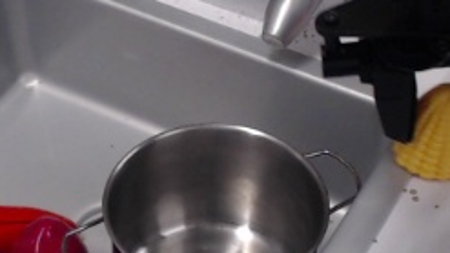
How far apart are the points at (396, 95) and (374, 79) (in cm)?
1.3
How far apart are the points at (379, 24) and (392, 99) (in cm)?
3.6
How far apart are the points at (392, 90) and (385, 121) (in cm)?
2.0
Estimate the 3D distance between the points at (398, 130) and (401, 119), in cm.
0.8
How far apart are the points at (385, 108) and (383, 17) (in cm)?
4.2
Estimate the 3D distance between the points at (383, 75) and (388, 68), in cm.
0.4
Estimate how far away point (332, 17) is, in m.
0.428
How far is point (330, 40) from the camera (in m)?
0.434
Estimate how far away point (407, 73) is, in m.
0.432
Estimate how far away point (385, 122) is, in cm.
45.7
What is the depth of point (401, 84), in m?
0.437
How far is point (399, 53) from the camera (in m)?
0.436
